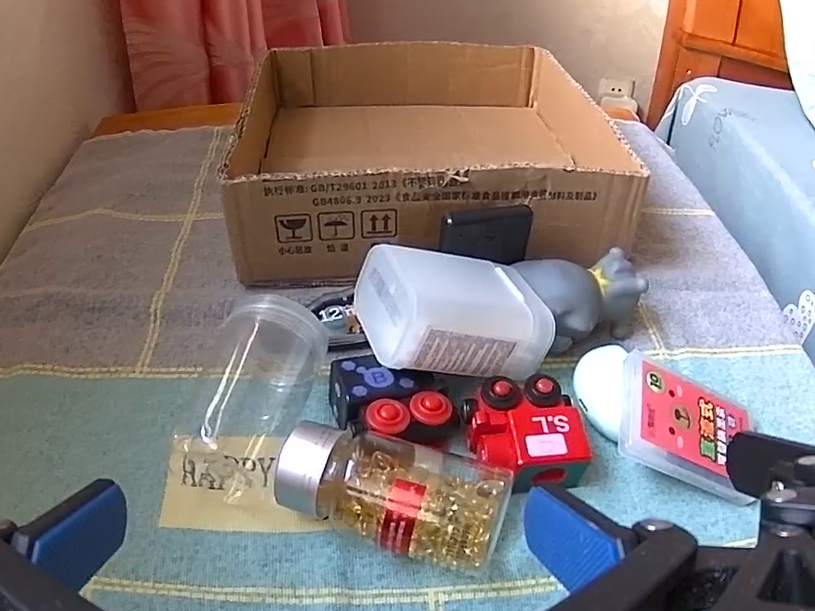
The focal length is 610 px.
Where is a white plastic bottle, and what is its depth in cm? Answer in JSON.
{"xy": [431, 310], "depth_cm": 26.3}
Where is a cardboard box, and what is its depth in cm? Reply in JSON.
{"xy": [354, 147], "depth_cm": 47.1}
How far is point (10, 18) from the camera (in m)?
0.408
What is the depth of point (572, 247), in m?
0.350
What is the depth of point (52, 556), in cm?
9.7
